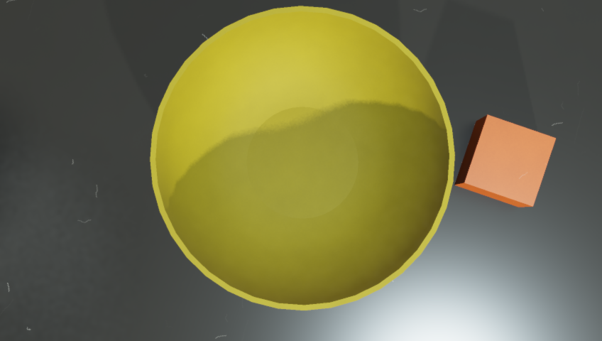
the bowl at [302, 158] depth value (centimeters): 66
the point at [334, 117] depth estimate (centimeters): 66
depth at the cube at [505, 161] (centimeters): 62
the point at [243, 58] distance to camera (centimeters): 63
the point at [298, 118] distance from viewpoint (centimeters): 66
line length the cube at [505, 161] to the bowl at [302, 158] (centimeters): 12
